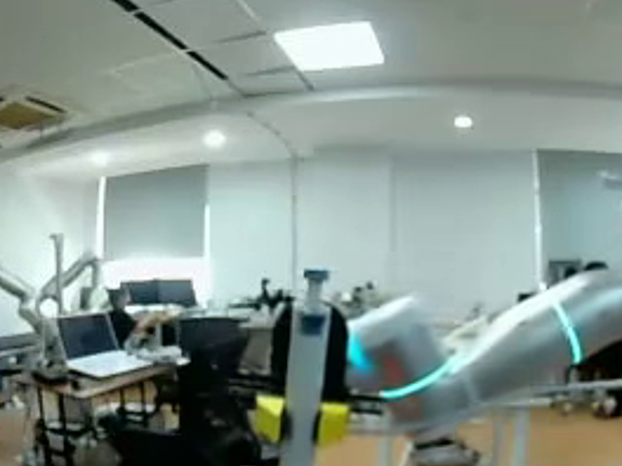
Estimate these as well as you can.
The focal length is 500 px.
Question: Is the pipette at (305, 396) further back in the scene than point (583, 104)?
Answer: No

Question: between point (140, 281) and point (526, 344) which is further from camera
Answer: Point (140, 281)

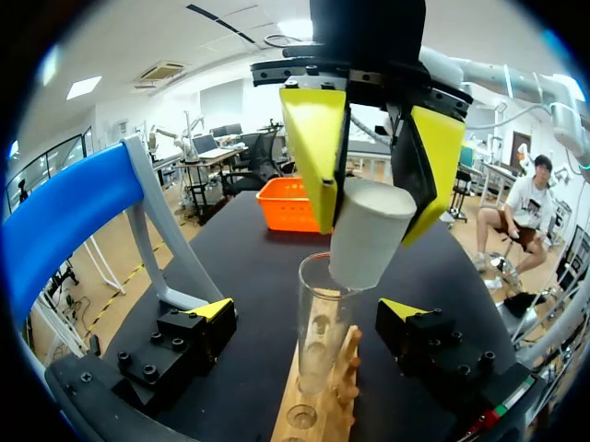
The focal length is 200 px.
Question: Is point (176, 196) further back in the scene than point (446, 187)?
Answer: Yes

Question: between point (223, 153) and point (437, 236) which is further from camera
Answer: Point (223, 153)

